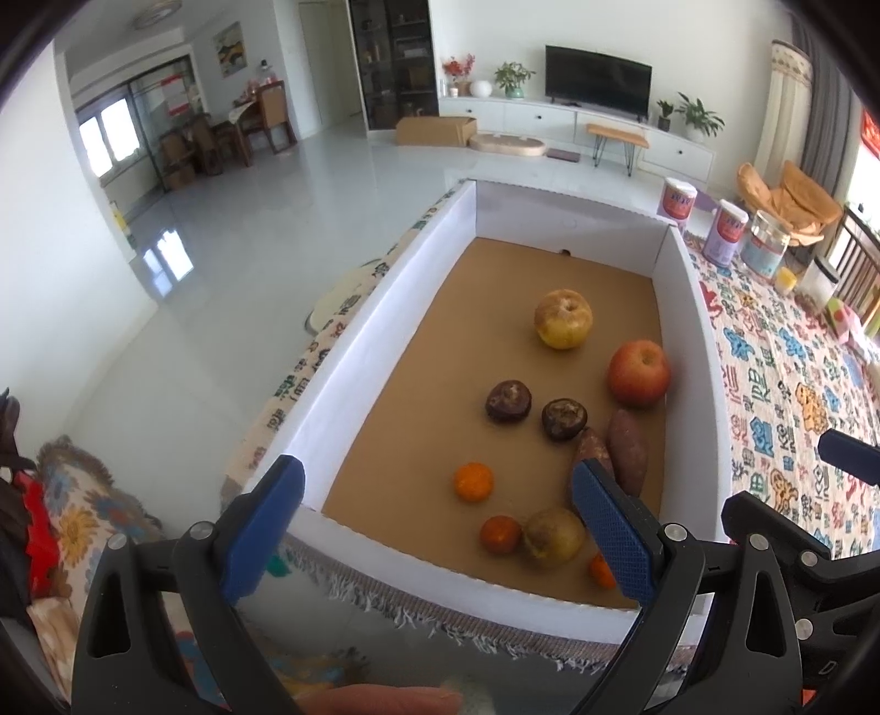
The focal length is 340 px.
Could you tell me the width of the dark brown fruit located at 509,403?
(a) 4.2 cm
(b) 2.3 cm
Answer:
(a)
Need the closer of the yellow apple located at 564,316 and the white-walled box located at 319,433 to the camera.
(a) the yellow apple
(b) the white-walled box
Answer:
(b)
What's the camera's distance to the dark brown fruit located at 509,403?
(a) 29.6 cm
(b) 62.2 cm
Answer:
(a)
